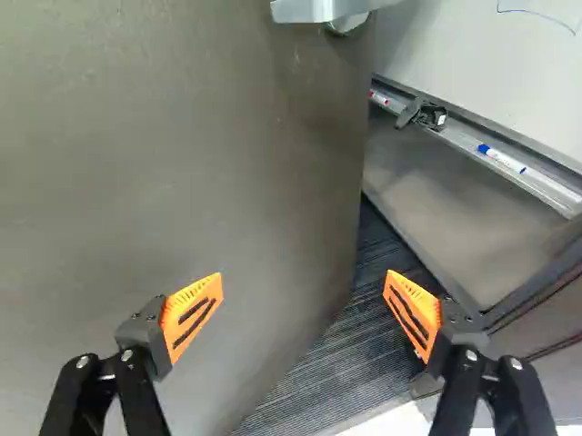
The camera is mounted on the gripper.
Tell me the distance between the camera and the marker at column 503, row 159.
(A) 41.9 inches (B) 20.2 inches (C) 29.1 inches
(B) 20.2 inches
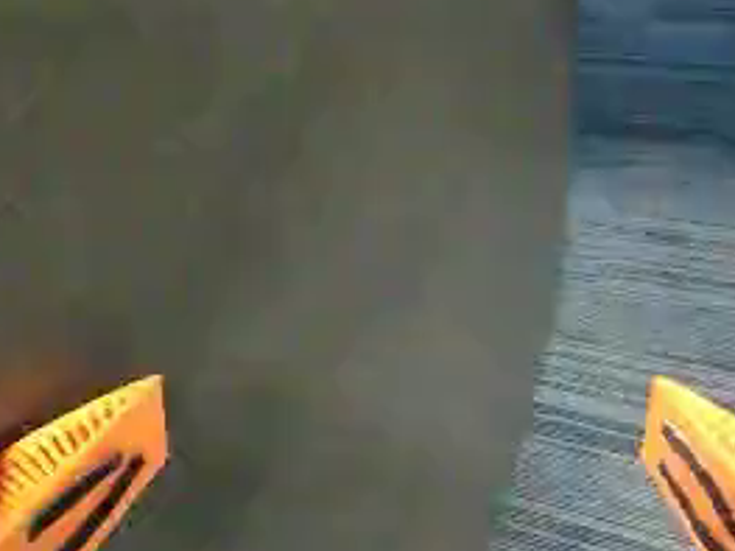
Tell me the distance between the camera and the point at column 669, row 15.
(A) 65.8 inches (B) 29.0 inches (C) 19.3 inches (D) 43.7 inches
(A) 65.8 inches
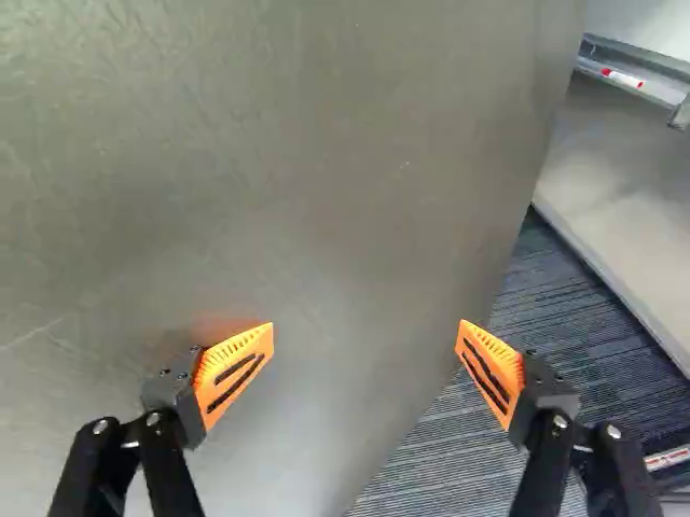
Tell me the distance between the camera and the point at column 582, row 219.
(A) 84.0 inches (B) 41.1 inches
(B) 41.1 inches
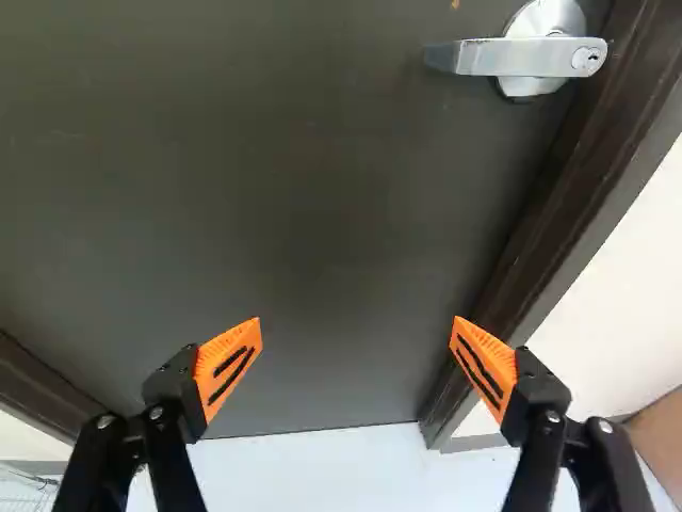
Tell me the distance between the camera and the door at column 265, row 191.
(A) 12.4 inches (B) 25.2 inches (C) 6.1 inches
(A) 12.4 inches
